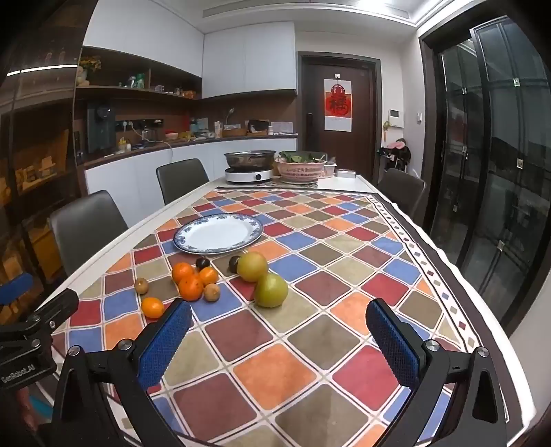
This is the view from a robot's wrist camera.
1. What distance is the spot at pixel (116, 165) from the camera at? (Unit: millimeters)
877 mm
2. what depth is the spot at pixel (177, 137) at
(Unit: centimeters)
170.9 cm
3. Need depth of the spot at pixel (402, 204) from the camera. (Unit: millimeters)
738 mm
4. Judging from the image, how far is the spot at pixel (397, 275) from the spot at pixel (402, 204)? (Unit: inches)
20.6 in
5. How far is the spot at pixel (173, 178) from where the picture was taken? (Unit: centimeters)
99.9 cm
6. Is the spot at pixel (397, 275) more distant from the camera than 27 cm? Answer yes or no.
yes
